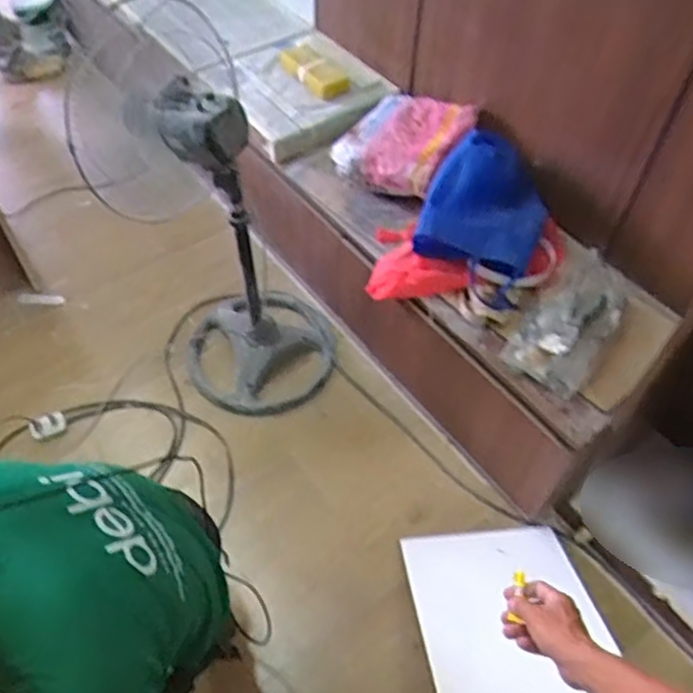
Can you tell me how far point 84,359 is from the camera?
5.967 feet

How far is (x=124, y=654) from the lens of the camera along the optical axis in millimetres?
693

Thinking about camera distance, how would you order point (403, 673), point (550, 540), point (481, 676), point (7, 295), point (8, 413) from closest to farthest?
point (481, 676)
point (403, 673)
point (550, 540)
point (8, 413)
point (7, 295)

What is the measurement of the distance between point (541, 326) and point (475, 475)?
441mm

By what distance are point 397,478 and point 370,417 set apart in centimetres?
18.2

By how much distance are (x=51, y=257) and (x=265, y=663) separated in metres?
1.388

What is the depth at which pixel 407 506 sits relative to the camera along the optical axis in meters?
1.577

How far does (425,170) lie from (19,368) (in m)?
1.206

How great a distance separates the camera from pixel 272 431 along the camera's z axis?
1.637 meters

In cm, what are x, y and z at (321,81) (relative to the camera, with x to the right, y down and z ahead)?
(-6.9, -73.1, 179.4)

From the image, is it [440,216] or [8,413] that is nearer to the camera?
[440,216]

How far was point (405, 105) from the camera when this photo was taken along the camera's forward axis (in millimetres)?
1691

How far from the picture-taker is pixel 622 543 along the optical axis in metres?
1.505

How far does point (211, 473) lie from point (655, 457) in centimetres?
104.3

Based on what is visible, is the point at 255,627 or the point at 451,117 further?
the point at 451,117

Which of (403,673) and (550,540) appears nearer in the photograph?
(403,673)

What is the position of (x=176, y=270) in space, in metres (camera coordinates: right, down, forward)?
(-0.508, -0.228, 1.930)

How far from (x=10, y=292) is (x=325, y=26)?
1264mm

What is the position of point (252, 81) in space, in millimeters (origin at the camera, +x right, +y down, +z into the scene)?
(-255, -715, 1750)

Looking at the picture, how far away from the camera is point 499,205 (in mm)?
1435

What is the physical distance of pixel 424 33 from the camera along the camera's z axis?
1618 mm

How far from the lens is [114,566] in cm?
74.4

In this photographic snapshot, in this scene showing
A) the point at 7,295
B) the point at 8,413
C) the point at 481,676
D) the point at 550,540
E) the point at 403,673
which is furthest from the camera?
the point at 7,295
